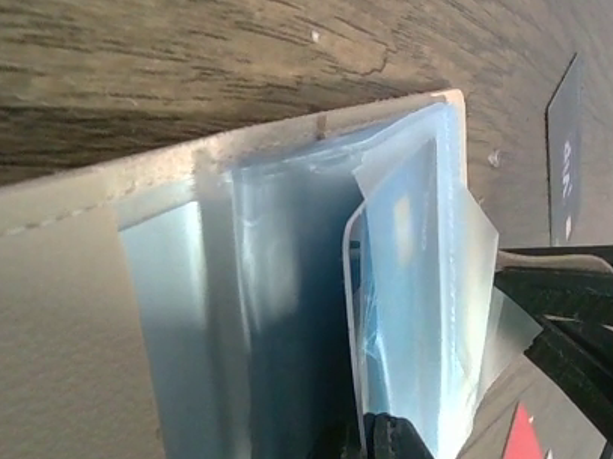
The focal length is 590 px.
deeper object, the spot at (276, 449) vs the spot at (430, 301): The spot at (430, 301)
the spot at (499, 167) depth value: 0.174 meters
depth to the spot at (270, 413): 0.081 meters
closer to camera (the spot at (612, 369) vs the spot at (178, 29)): The spot at (178, 29)
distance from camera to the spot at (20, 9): 0.055 meters
